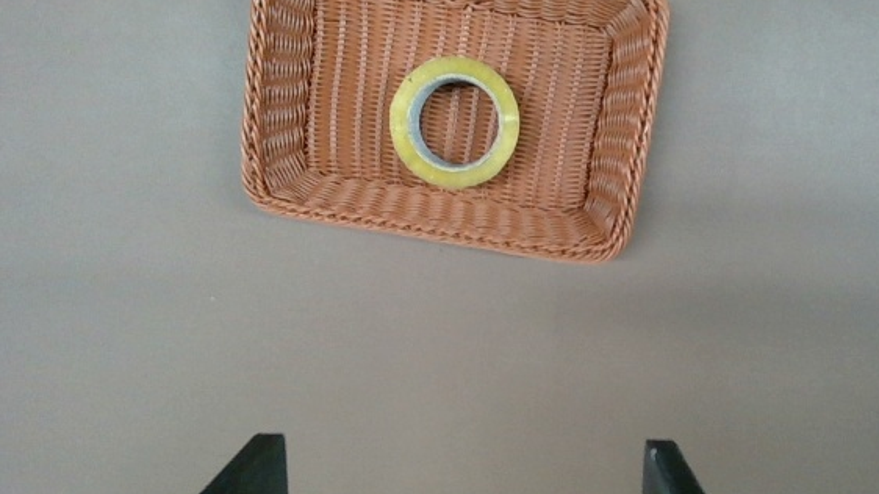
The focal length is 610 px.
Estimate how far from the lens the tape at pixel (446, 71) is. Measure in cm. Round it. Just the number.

52

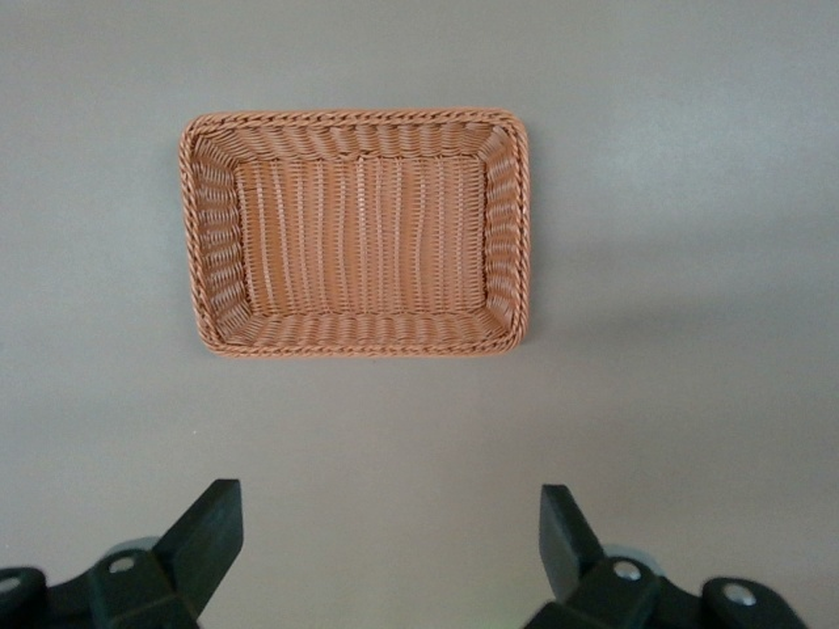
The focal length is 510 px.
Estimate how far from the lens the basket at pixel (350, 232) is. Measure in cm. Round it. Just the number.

56

